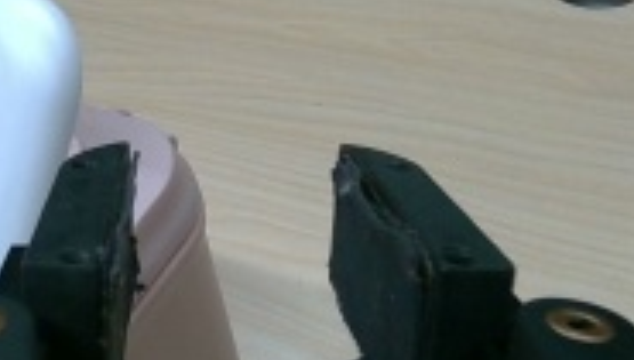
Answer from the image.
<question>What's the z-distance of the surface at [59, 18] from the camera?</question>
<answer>roughly 14.9 centimeters</answer>
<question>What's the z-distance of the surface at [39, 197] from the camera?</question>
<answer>roughly 14.7 centimeters</answer>
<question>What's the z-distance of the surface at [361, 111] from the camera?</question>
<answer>roughly 43.1 centimeters</answer>
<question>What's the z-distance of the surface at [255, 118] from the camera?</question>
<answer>roughly 43.4 centimeters</answer>
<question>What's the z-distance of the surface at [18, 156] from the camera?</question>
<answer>roughly 14.4 centimeters</answer>
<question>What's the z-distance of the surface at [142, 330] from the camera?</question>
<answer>roughly 18.7 centimeters</answer>
